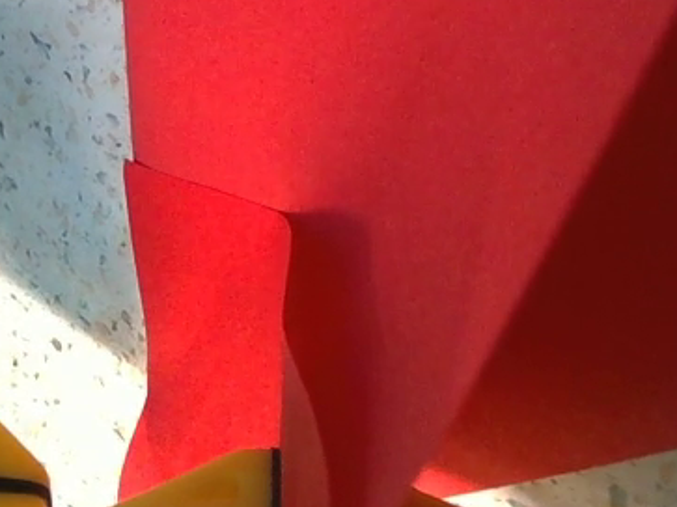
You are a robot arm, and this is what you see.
Comparing pixel (439, 146) and pixel (34, 28), the more distant object is pixel (34, 28).
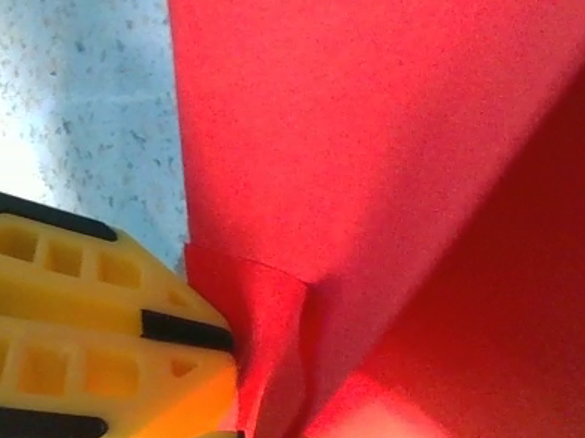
Comparing pixel (463, 271) and pixel (202, 377), the more distant object is pixel (202, 377).
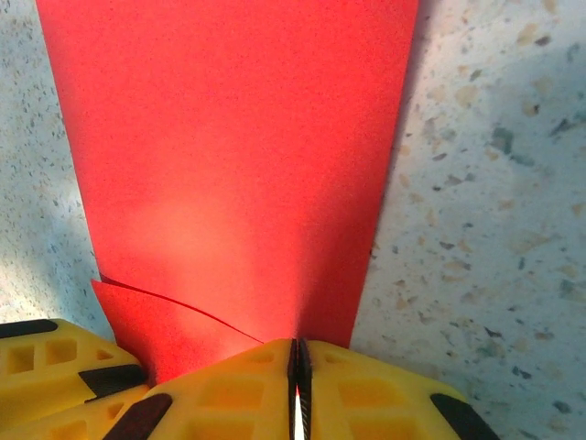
Comparing pixel (59, 379) and pixel (259, 377), the more distant object is pixel (59, 379).
